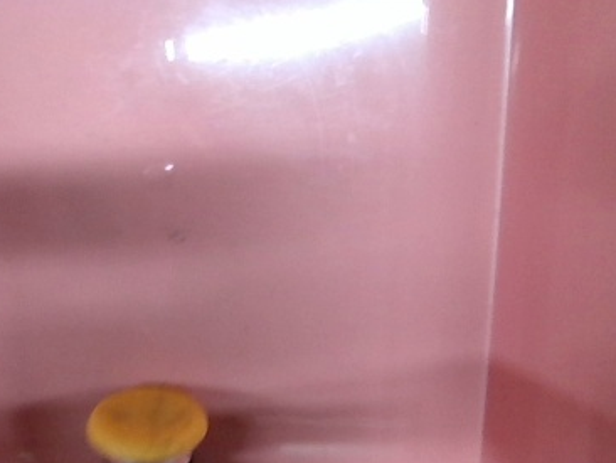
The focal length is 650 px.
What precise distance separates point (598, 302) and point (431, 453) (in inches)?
3.46

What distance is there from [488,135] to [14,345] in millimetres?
172

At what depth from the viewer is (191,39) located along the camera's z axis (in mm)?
200

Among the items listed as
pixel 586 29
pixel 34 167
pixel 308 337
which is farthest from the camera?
pixel 308 337

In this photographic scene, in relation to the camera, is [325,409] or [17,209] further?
[325,409]

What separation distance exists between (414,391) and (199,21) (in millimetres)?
142

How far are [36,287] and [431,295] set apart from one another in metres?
0.133

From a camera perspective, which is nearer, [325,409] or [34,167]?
[34,167]

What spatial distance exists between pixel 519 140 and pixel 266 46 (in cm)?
8.2

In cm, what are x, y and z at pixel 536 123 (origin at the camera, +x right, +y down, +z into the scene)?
(6.6, -3.1, 20.3)

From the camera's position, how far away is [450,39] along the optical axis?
20.8 centimetres

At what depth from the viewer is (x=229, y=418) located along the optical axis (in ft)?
0.745

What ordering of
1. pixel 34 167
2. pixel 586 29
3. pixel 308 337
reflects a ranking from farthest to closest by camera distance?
1. pixel 308 337
2. pixel 34 167
3. pixel 586 29

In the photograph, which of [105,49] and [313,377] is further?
[313,377]

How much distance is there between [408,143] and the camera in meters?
0.213

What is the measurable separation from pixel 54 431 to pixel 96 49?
133 mm

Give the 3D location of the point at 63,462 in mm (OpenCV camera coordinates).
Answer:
(-90, 85, 225)

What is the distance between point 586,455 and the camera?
18.6cm

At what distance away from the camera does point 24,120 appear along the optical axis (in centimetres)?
20.0

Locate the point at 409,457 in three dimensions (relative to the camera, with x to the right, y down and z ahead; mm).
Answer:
(37, 82, 235)

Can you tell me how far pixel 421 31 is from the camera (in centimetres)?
20.7

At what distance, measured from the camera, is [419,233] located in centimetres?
21.9

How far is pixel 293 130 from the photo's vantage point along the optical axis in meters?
0.209
